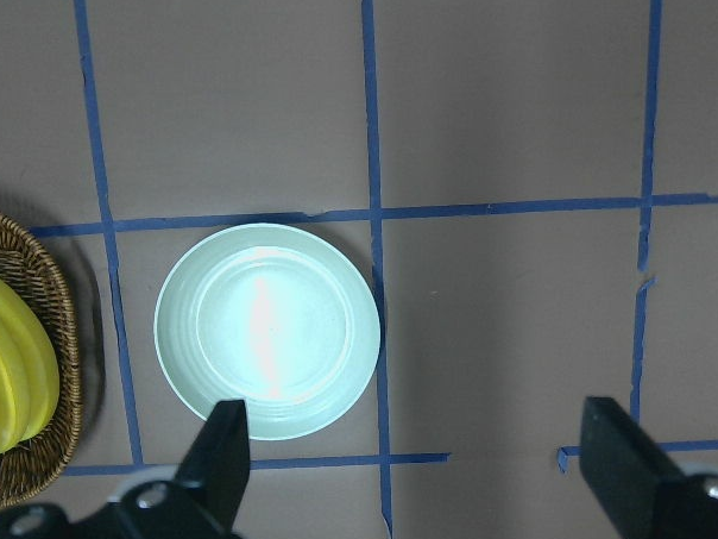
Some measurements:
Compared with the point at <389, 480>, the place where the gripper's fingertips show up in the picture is higher.
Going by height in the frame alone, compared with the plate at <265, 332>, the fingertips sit lower.
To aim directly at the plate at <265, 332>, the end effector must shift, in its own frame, down.
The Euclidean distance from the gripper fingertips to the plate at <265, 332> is 0.365 meters.
